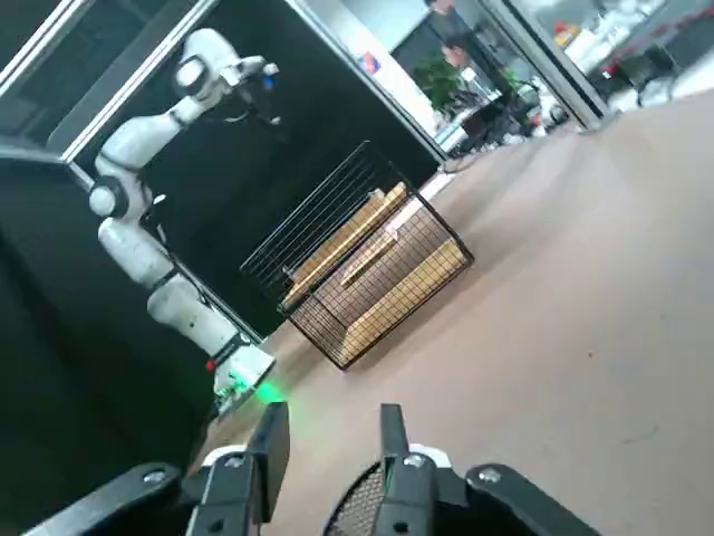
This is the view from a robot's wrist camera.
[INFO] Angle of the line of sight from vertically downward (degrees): 82
